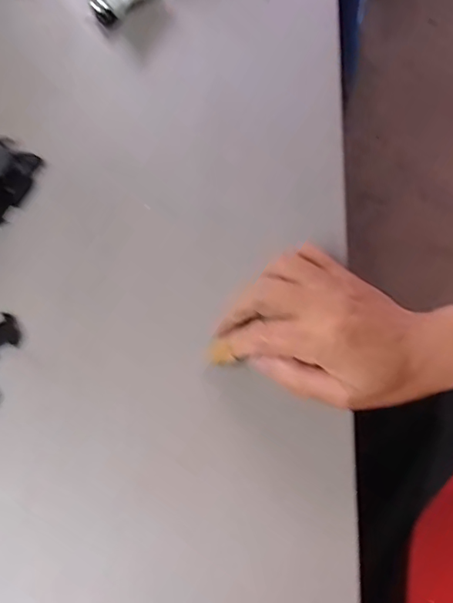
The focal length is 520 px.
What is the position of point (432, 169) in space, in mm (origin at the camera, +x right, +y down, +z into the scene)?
(523, -331, 1325)

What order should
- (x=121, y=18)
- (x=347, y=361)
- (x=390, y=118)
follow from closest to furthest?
(x=347, y=361) → (x=121, y=18) → (x=390, y=118)

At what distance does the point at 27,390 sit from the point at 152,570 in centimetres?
13.6

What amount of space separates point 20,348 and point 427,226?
105.4 centimetres

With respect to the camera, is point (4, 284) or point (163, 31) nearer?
point (4, 284)

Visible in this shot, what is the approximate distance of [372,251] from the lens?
1136 mm

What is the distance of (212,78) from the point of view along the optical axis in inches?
18.51

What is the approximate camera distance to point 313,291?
11.99 inches

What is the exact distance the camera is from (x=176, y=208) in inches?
14.60

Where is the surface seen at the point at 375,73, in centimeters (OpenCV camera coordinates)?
(41.9, -63.5, 148.6)

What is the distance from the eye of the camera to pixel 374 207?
1176 mm

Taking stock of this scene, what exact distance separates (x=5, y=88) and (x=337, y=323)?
472 mm

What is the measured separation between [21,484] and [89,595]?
0.076 meters

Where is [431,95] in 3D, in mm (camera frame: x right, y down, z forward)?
(580, -576, 1488)

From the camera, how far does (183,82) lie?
1.541 feet

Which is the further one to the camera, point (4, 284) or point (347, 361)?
point (4, 284)

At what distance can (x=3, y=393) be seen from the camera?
1.085ft

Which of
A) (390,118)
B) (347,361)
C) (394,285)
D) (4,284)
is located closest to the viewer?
(347,361)

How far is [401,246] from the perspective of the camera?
3.773ft

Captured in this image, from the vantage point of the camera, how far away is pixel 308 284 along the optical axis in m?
0.309

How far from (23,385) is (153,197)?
15.8 centimetres

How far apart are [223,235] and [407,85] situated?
1.358 meters
